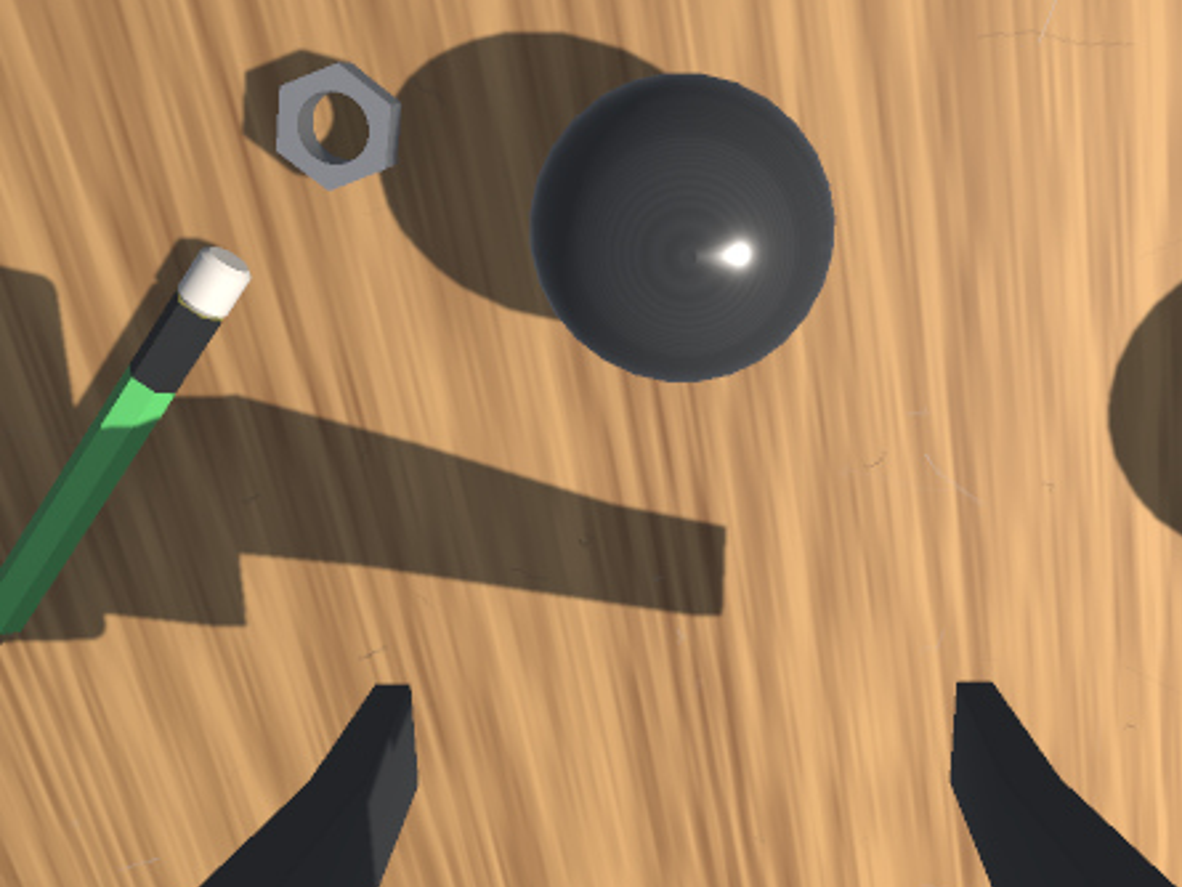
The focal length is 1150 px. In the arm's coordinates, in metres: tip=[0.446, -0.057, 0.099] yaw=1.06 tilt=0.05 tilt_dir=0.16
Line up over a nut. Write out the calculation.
Nut: pixel (306, 142)
Spot straight below the gripper: (675, 600)
Gap right in the image ≈ -0.055 m
Gap up in the image ≈ 0.080 m
Image right, in the arm's axes = (cos(yaw), sin(yaw)) = (cos(1.06), sin(1.06)) = (0.489, 0.872)
Image up, in the arm's axes = (-sin(yaw), cos(yaw)) = (-0.872, 0.489)
Move = gap right × image right + gap up × image up = -0.055 × (0.489, 0.872) + 0.080 × (-0.872, 0.489) = (-0.097, -0.009) m
New position = tip + move = (0.446, -0.057) + (-0.097, -0.009) = (0.349, -0.066) m
Distance to move = √((-0.097)² + (-0.009)²) = 0.097 m
Lined up before the move (within 0.02 m)? 0.097 ≥ 0.02, so no
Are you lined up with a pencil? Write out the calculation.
Pencil: pixel (118, 431)
Spot straight below the gripper: (675, 600)
Gap right in the image ≈ -0.090 m
Gap up in the image ≈ 0.036 m
Image right, in the arm's axes = (cos(yaw), sin(yaw)) = (cos(1.06), sin(1.06)) = (0.489, 0.872)
Image up, in the arm's axes = (-sin(yaw), cos(yaw)) = (-0.872, 0.489)
Move = gap right × image right + gap up × image up = -0.090 × (0.489, 0.872) + 0.036 × (-0.872, 0.489) = (-0.075, -0.061) m
New position = tip + move = (0.446, -0.057) + (-0.075, -0.061) = (0.371, -0.118) m
Distance to move = √((-0.075)² + (-0.061)²) = 0.097 m
Lined up (within 0.02 m)? 0.097 ≥ 0.02, so no
